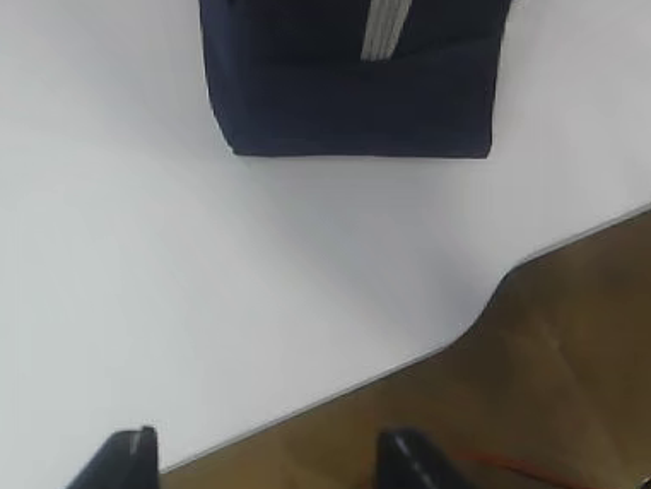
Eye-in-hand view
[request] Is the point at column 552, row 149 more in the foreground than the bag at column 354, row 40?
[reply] No.
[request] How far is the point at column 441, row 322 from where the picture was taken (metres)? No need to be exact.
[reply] 0.42 m.
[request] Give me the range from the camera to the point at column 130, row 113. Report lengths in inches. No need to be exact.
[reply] 18 in.
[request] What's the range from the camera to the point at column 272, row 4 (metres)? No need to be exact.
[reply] 0.32 m.
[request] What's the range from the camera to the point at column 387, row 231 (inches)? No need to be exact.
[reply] 17 in.
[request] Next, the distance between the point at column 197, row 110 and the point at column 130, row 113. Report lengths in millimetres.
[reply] 36 mm.
